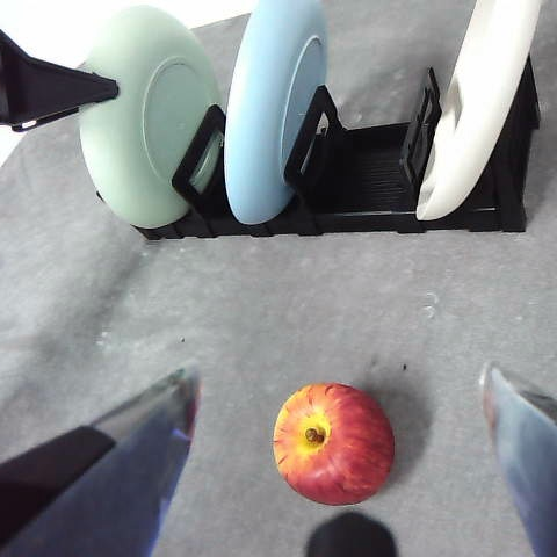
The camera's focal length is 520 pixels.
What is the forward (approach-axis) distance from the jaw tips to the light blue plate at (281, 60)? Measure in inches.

10.2

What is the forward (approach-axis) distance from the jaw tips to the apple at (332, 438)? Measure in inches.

5.0

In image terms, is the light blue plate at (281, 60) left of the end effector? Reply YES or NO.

YES

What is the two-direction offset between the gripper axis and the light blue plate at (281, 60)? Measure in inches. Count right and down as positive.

-1.6, -3.2

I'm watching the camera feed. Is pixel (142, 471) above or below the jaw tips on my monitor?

below

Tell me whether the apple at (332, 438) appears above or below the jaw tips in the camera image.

below

